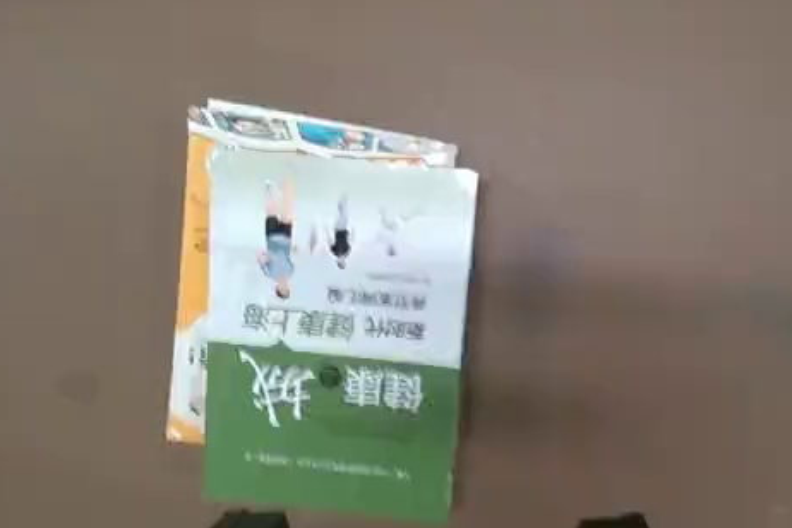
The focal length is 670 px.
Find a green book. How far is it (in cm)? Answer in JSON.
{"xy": [340, 258], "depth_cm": 43.7}
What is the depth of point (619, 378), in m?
0.472
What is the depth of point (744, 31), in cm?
42.9
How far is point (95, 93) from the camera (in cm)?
46.4
